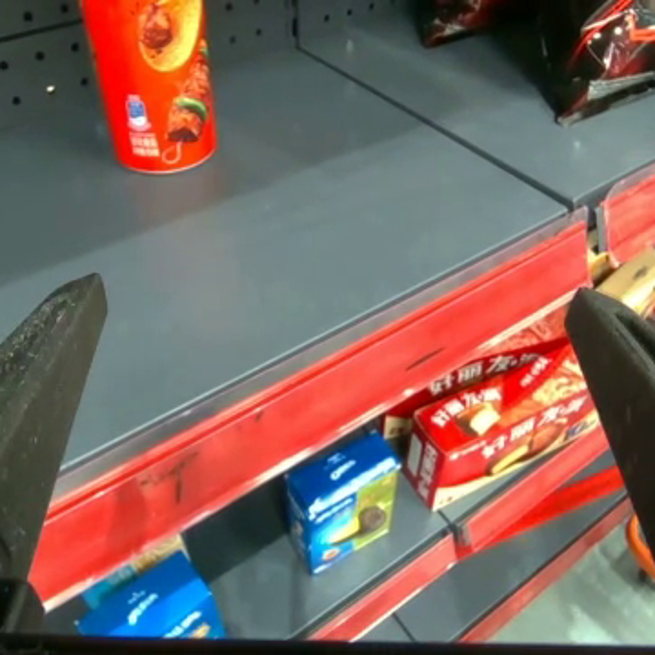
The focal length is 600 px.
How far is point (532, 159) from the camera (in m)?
0.370
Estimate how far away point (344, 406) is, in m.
0.277
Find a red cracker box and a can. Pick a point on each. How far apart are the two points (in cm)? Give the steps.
Red cracker box: at (510, 419), depth: about 61.4 cm
Can: at (146, 33), depth: about 29.9 cm
Offset across the image: about 37.9 cm
Depth offset = 61.4 - 29.9 = 31.5 cm
Distance = sqrt(offset across the image^2 + depth offset^2) = sqrt(37.9^2 + 31.5^2) = 49.3 cm
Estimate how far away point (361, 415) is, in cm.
28.3
